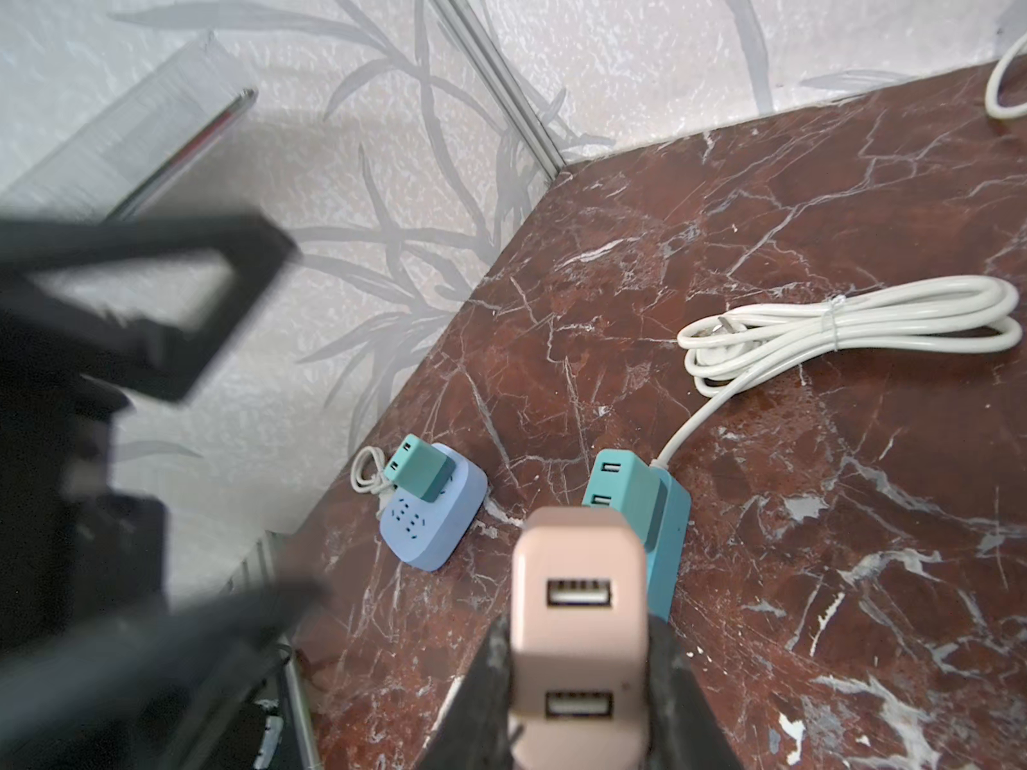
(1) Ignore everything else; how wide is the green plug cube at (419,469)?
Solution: 50mm.
